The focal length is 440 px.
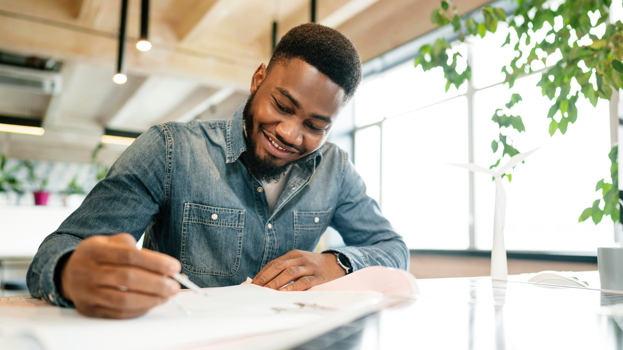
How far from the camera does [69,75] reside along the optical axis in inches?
209

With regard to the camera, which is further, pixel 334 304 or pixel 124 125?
pixel 124 125

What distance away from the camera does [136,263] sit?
455 mm

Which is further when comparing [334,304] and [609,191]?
[609,191]

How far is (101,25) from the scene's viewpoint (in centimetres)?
439

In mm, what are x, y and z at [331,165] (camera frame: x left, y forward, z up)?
(-66, 1419, 30)

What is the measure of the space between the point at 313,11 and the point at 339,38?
1829 millimetres

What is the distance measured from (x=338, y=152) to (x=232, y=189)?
43cm

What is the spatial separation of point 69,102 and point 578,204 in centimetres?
687

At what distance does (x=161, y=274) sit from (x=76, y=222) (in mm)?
497

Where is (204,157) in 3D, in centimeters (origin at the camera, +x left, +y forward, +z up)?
(29, 119, 5)

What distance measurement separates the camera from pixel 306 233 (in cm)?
132

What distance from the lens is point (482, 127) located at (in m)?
3.81

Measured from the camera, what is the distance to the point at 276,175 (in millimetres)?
1262

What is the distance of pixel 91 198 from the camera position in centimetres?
91

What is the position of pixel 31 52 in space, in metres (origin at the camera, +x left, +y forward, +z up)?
(2.64, 4.17, 1.15)

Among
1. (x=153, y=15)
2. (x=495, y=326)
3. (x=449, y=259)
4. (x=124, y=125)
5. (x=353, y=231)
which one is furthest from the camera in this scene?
(x=124, y=125)

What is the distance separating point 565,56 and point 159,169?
44.9 inches

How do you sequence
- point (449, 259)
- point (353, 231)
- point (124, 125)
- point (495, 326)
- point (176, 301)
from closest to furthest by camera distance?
point (495, 326), point (176, 301), point (353, 231), point (449, 259), point (124, 125)

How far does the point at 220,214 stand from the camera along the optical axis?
118cm

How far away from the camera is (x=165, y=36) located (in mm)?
4624

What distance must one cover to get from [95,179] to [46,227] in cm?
187

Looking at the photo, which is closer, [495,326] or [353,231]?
[495,326]
